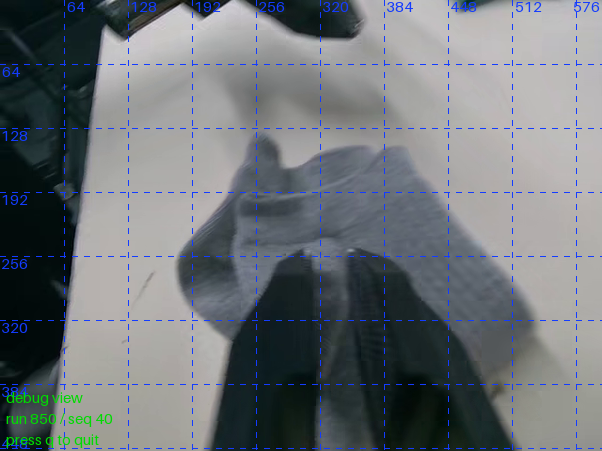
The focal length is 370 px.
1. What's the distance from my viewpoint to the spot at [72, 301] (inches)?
7.9 inches
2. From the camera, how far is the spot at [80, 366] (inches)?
6.9 inches
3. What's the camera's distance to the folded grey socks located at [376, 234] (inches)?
4.8 inches
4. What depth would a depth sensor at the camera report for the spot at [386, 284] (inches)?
3.0 inches
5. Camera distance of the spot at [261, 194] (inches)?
5.4 inches
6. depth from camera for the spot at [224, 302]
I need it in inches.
4.8 inches
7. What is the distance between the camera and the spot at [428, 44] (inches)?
9.4 inches
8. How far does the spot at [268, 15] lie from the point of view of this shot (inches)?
6.7 inches
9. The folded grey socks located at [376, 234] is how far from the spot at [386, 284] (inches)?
1.8 inches
